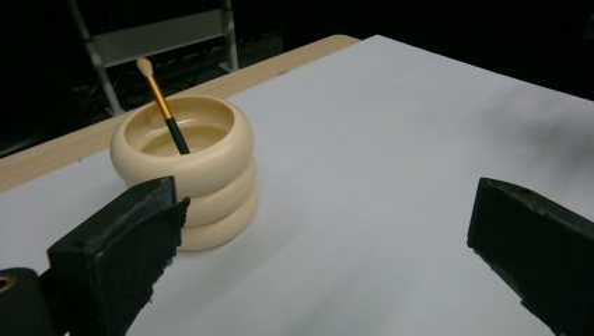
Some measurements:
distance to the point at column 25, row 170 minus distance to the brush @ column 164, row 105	11 centimeters
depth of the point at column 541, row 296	7 centimeters
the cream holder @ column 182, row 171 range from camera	20 centimeters
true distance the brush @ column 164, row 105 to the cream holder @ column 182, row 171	7 centimeters
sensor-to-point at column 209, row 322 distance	22 centimeters
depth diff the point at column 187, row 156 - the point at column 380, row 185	-12 centimeters
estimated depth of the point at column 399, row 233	28 centimeters
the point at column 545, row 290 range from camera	7 centimeters
